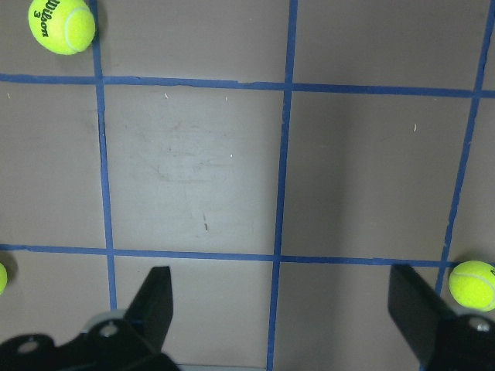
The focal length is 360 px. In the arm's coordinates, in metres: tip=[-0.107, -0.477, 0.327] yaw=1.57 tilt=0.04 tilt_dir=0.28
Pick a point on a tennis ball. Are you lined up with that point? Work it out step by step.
Tennis ball: pixel (63, 26)
Going straight down, the gripper lands at: (265, 154)
Offset right in the picture ~ -0.211 m
Offset up in the picture ~ 0.150 m
Picture right, in the arm's axes = (cos(yaw), sin(yaw)) = (cos(1.57), sin(1.57)) = (0.001, 1.000)
Picture up, in the arm's axes = (-sin(yaw), cos(yaw)) = (-1.000, 0.001)
Move = offset right * picture right + offset up * picture up = -0.211 * (0.001, 1.000) + 0.150 * (-1.000, 0.001) = (-0.150, -0.211) m
New position = tip + move = (-0.107, -0.477) + (-0.150, -0.211) = (-0.257, -0.688) m
Length of the move = sqrt((-0.150)**2 + (-0.211)**2) = 0.259 m
Lined up (within 0.02 m)? 0.259 >= 0.02, so no
